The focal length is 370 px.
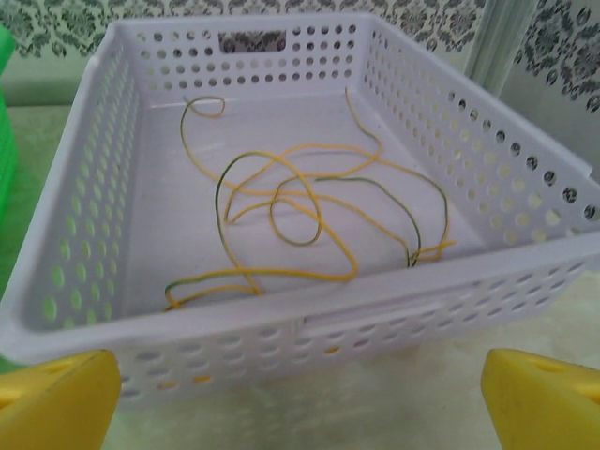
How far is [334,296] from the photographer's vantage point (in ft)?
0.40

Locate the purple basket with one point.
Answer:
[309,319]

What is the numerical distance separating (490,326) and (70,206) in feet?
0.74

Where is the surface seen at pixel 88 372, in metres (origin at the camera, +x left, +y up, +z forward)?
(0.048, -0.032, 0.082)

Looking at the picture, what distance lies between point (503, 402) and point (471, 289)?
74 millimetres

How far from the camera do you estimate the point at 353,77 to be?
40.8 centimetres

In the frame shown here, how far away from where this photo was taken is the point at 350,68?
0.40 meters

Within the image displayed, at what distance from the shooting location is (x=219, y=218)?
261mm

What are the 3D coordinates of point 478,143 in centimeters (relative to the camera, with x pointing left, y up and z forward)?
(-12.0, 5.7, 24.6)

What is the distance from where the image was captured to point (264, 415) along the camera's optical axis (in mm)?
171

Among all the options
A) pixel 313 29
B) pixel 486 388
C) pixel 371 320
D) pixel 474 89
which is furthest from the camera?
pixel 313 29

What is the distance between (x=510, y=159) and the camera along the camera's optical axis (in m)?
0.22

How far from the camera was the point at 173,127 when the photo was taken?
34.7 centimetres

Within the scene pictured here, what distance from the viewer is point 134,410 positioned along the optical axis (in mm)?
165

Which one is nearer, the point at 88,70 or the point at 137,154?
the point at 88,70

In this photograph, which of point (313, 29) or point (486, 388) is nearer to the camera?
point (486, 388)

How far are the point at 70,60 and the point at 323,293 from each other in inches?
16.77

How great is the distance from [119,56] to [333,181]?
211 mm
